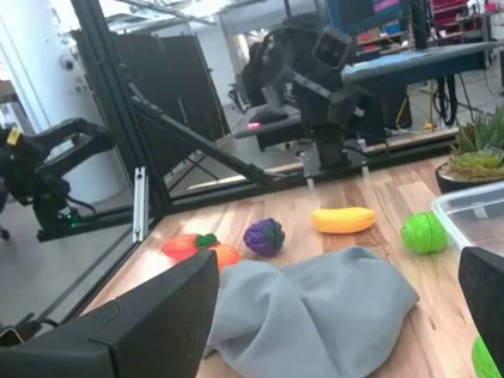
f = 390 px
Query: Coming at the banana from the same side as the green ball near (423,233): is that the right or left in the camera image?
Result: right
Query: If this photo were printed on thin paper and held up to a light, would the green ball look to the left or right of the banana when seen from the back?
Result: left
